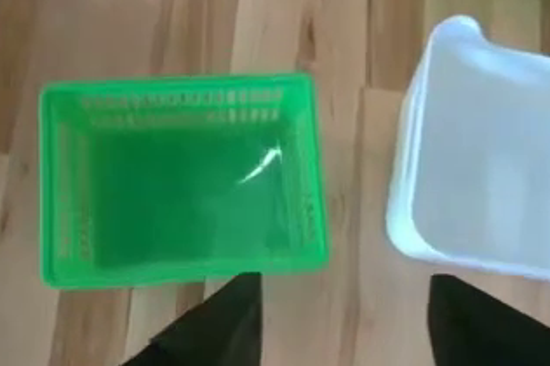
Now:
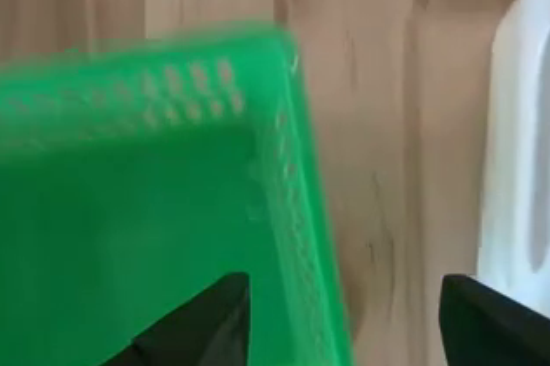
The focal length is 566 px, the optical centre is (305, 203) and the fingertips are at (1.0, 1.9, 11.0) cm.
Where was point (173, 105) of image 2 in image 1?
[248, 107]
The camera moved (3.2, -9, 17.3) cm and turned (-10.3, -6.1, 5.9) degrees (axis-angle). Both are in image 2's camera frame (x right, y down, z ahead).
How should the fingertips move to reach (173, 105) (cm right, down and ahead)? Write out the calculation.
In image 1: (248, 107)
Lens distortion: small
Corrected for the turn = (248, 107) rotated by (10.3, 6.1, -5.9) degrees = (292, 2)
Shift in x = 292 - 173 = 119 px
Pixels from centre = 292 - 305 = -13 px
Depth = (focal length * move right - pixels from centre * move ahead) / shift = (566 * 3.2 - (-13) * 17.3) / 119 = (1811.2 - (-224.9)) / 119 = 2036.1 / 119 = 17.1 cm
Right of the camera = (x - centre x) * depth / focal length = (173 - 305) * 17.1 / 566 = -4.0 cm
Down from the camera = (y - centre y) * depth / focal length = (105 - 203) * 17.1 / 566 = -3.0 cm
Offset = (right, down, depth) - fingertips = (-4.0, -3.0, 17.1) - (1.0, 1.9, 11.0) = (-5.0, -4.9, 6.1) cm
Would closing now pinch that exact spot? no
